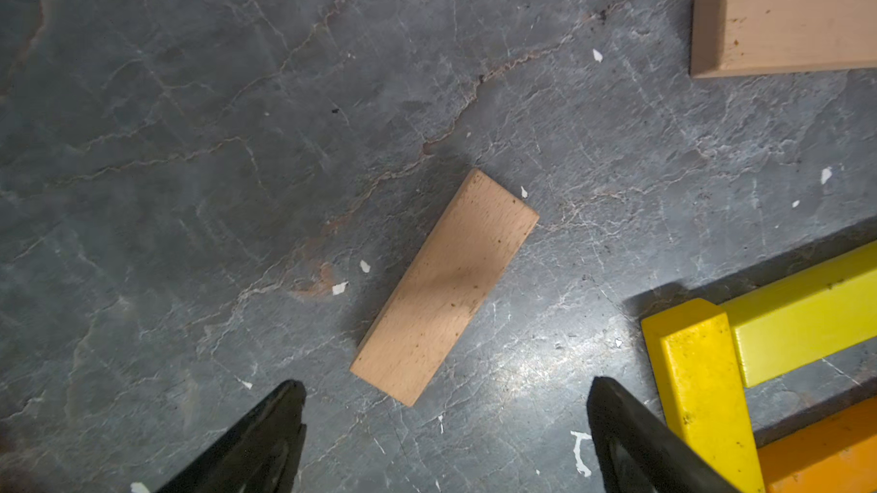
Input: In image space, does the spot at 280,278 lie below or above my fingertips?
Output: Above.
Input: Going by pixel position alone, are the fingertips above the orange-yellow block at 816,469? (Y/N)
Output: Y.
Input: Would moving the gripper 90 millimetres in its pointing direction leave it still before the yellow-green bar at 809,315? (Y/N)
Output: N.
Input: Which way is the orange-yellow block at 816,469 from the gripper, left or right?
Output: right
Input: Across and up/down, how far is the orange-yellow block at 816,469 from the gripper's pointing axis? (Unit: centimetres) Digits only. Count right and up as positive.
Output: 16.5, -7.1
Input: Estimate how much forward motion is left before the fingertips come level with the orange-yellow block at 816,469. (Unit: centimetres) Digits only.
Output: 2.0
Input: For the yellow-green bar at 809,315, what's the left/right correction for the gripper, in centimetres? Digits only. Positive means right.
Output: 14.8
